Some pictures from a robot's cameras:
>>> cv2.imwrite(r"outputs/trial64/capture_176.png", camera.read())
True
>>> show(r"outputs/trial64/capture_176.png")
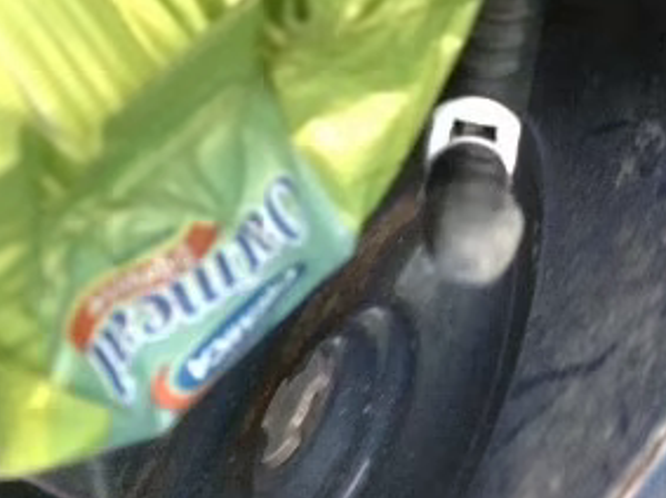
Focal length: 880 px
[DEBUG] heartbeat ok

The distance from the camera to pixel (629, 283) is 15 centimeters.
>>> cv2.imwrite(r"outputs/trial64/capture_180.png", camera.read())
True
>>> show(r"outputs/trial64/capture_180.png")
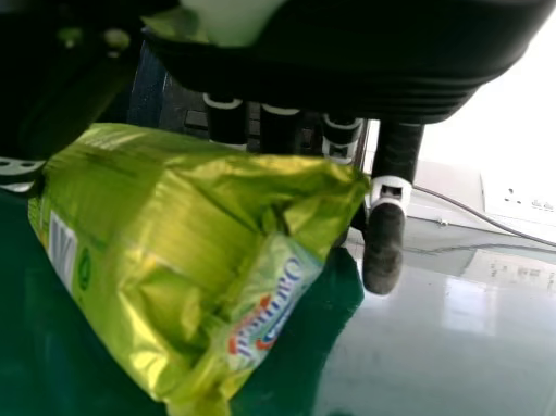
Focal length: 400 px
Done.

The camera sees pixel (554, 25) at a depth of 63 centimeters.
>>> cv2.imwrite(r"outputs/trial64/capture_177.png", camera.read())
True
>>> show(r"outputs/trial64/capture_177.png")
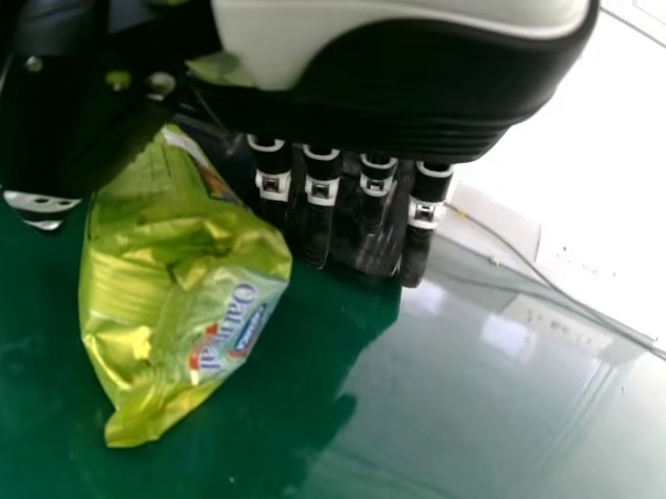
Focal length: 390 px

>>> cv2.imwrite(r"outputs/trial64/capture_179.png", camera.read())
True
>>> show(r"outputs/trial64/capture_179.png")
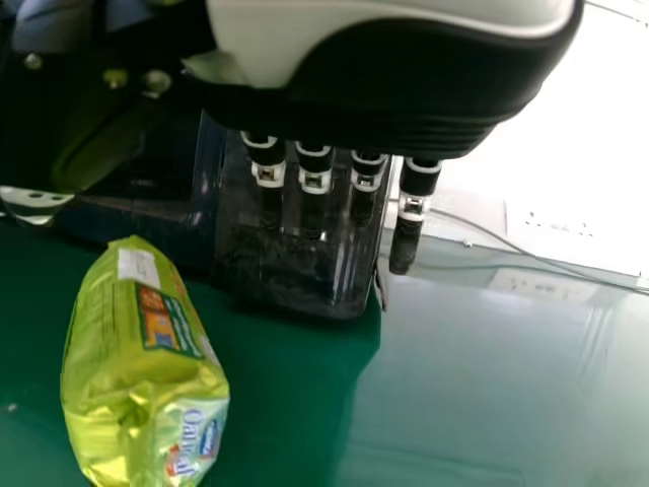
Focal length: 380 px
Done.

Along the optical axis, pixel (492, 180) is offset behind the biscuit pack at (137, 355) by 66 centimeters.
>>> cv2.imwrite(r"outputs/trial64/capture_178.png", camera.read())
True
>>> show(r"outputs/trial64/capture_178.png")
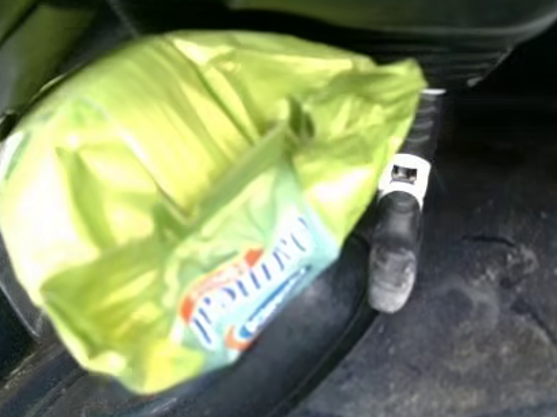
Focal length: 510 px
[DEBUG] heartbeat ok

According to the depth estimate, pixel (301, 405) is 10 centimeters from the camera.
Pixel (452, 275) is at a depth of 11 centimeters.
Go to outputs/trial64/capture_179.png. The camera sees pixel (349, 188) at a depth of 22 centimeters.
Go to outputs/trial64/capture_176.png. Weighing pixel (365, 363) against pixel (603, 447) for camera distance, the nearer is pixel (603, 447).
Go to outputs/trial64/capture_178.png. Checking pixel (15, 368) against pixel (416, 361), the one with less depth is pixel (416, 361).
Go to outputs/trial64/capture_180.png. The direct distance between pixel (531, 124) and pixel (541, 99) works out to 5 centimeters.
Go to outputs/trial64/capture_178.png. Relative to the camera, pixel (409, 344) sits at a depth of 10 centimeters.
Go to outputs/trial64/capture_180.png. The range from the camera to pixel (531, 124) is 66 centimeters.
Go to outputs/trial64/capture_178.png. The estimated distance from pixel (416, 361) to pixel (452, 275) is 3 centimeters.
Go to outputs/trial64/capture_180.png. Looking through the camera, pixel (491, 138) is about 68 centimeters away.
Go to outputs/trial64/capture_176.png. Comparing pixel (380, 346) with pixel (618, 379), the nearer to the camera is pixel (618, 379).
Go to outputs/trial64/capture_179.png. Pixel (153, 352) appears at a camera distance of 10 centimeters.
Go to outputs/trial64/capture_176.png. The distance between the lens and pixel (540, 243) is 19 centimeters.
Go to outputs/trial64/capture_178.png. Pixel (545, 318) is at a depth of 8 centimeters.
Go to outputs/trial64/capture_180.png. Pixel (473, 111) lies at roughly 69 centimeters from the camera.
